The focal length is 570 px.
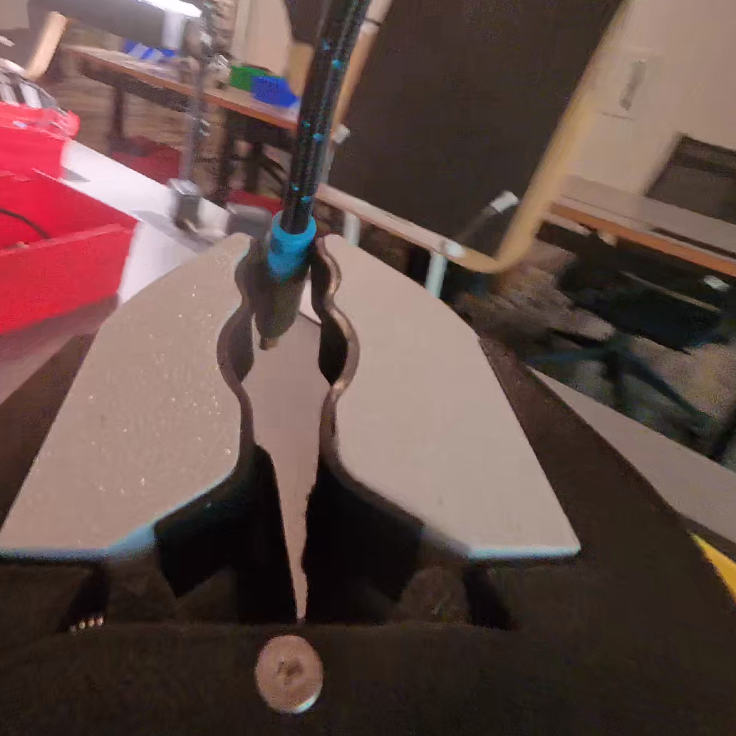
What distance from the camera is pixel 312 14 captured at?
197.2 centimetres

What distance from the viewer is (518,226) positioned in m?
0.643

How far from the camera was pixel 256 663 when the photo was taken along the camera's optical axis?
5.5 centimetres

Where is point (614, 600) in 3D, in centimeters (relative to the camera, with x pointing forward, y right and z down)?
(6.9, 2.4, 2.3)

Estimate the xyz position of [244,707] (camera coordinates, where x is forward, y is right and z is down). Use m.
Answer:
(0.052, -0.011, 0.027)

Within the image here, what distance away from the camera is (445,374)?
0.092m

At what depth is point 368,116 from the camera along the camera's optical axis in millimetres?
720

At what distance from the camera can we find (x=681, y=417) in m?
2.503

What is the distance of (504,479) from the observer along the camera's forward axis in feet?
0.257

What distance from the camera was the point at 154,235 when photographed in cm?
87.4

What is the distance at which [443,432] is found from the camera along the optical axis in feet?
0.271

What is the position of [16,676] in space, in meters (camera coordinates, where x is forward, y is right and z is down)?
(0.051, -0.031, 0.026)
